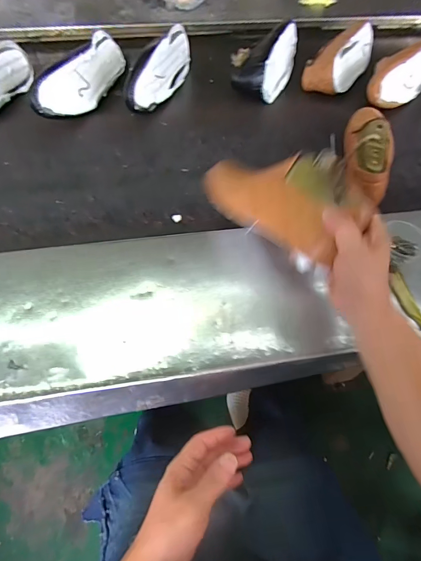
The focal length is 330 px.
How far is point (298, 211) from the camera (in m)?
0.391
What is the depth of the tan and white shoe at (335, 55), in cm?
76.7
